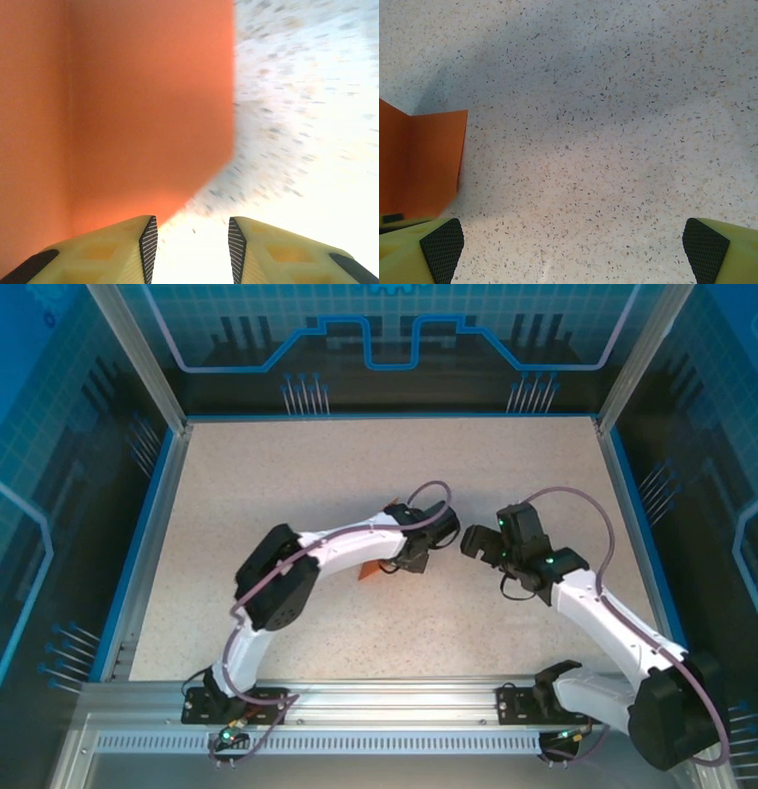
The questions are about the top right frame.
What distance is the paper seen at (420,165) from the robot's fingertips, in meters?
around 0.264 m
